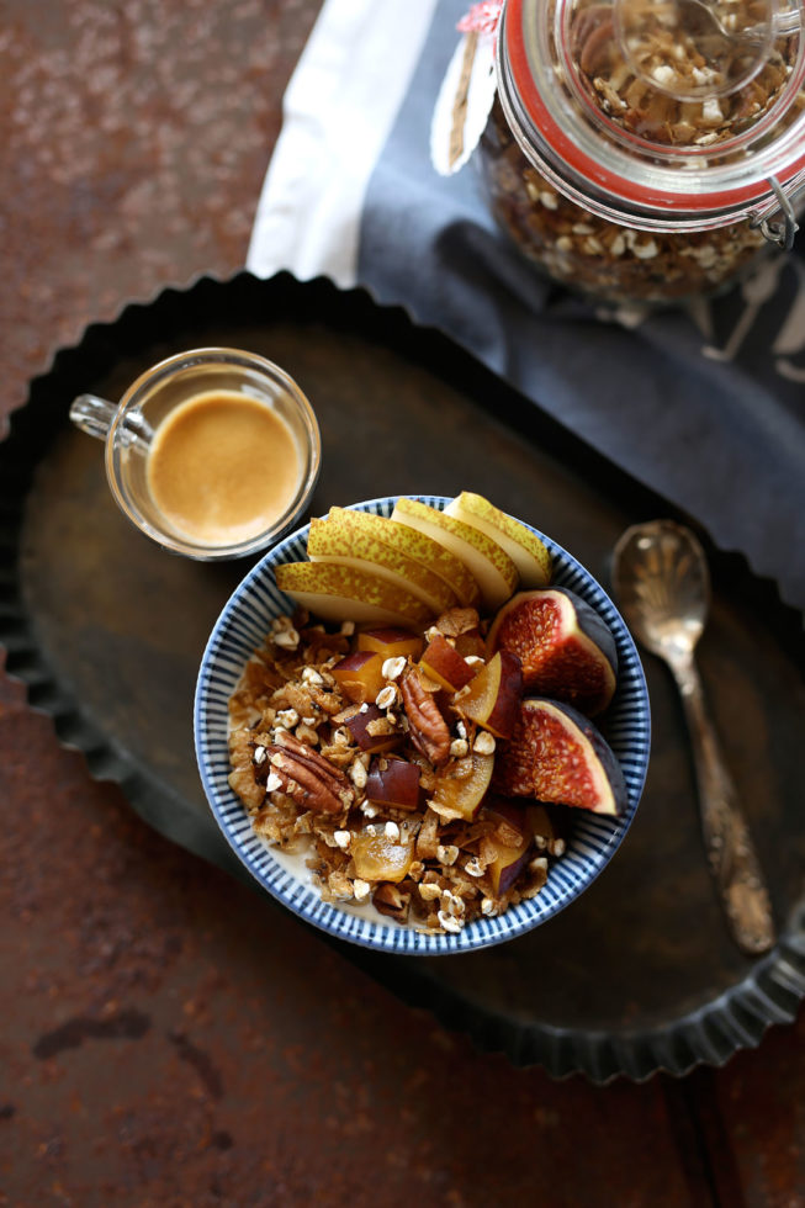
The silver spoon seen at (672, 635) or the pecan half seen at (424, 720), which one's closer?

the pecan half

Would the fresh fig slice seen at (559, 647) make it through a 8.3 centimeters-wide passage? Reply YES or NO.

YES

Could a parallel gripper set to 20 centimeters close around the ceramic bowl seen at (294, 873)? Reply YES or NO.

YES

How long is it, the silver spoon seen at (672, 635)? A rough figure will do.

14 centimeters

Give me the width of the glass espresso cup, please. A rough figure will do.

7 centimeters

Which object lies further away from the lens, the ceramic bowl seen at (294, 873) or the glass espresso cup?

the glass espresso cup

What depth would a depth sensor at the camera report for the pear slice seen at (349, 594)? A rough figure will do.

41 centimeters

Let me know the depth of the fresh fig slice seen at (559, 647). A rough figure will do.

39 centimeters

